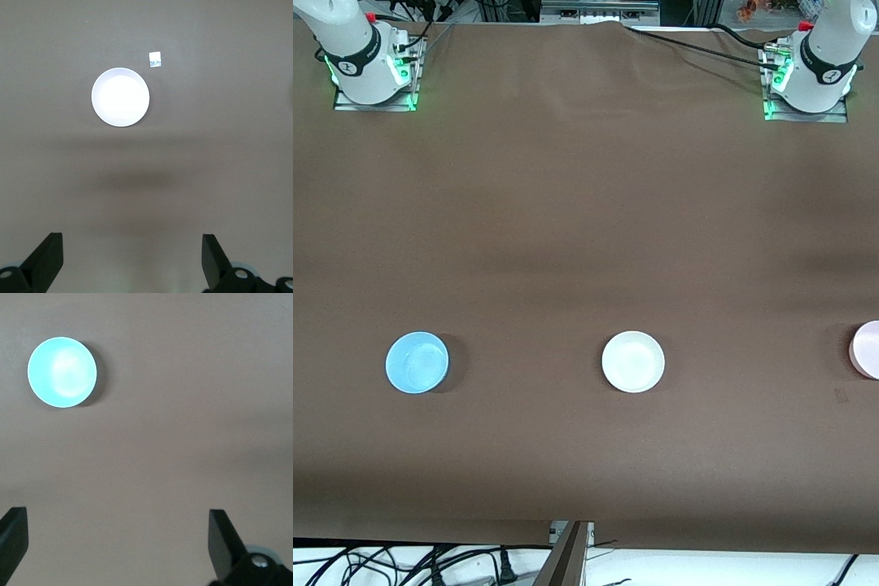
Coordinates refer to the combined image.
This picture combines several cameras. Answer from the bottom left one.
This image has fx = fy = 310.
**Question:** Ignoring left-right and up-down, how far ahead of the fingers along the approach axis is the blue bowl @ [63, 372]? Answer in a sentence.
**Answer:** The blue bowl @ [63, 372] is 41.3 cm ahead.

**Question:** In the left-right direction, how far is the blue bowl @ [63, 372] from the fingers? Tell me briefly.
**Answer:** 12.8 cm to the left.

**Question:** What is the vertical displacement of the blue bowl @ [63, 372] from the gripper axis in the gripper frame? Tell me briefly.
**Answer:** 7.1 cm up relative to the gripper axis.

